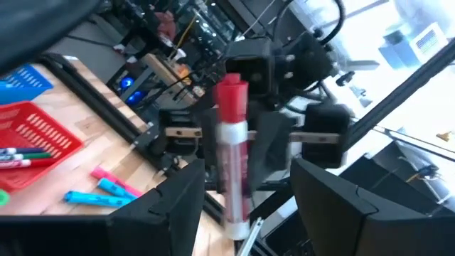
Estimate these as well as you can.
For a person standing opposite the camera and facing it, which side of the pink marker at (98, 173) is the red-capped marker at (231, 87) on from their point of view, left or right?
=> Left
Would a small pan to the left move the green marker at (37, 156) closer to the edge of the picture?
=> No
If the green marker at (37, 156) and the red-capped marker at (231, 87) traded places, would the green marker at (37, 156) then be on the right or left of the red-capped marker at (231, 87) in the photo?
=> Right
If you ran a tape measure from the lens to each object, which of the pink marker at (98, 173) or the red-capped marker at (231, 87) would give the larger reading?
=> The pink marker
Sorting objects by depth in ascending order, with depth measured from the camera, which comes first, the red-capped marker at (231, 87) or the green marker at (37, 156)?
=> The red-capped marker
